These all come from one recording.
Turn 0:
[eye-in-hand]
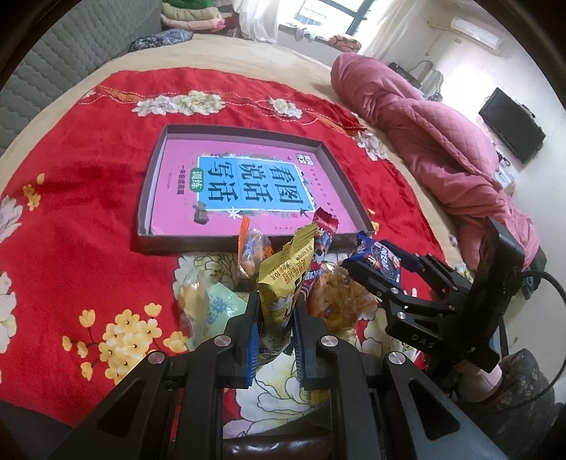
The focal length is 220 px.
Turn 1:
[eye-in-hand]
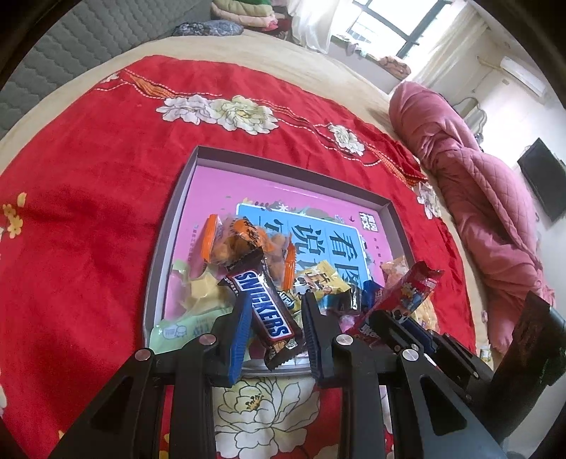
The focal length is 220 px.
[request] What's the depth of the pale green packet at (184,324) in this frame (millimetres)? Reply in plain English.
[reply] From the viewpoint of this photo, the pale green packet at (184,324) is 131 mm away.
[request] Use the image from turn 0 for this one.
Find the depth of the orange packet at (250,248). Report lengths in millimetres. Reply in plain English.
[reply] The orange packet at (250,248) sits 193 mm from the camera.
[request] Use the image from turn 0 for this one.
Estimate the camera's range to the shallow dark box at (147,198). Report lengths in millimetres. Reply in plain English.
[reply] The z-distance from the camera to the shallow dark box at (147,198) is 216 mm.
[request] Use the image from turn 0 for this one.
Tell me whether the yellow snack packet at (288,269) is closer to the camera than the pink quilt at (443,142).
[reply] yes
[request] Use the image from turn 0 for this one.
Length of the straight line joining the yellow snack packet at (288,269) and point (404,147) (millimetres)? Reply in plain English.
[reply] distance from the yellow snack packet at (288,269) to point (404,147) is roughly 804 mm
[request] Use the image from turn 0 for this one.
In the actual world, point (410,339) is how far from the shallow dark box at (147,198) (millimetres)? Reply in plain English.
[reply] distance from point (410,339) to the shallow dark box at (147,198) is roughly 293 mm
